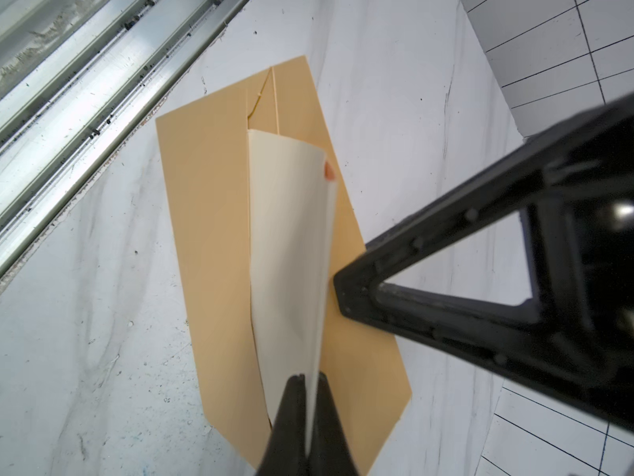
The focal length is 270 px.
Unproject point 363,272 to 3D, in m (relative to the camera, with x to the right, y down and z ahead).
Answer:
(0.016, 0.011, 0.093)

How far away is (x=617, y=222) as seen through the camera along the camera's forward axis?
60 millimetres

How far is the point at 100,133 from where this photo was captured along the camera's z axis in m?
0.193

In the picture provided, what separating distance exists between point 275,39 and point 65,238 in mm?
248

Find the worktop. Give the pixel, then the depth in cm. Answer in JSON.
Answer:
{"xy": [59, 329], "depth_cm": 18.2}

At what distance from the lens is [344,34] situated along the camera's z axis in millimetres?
316

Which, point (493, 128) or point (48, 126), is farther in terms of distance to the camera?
point (493, 128)

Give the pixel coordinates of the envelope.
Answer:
[207,247]

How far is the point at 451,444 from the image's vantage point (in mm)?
466

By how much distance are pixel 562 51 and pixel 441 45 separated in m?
0.236

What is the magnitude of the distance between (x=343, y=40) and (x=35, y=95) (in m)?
0.293

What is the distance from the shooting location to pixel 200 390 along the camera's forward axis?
19.7cm

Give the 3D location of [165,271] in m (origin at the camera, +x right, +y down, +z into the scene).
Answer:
(-0.128, 0.026, 0.218)

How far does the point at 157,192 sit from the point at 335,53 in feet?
0.799

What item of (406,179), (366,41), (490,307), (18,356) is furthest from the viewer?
(406,179)

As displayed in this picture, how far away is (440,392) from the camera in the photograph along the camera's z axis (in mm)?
445

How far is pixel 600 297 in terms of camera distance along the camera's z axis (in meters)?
0.066

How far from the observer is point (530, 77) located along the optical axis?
0.528m

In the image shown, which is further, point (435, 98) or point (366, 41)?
point (435, 98)
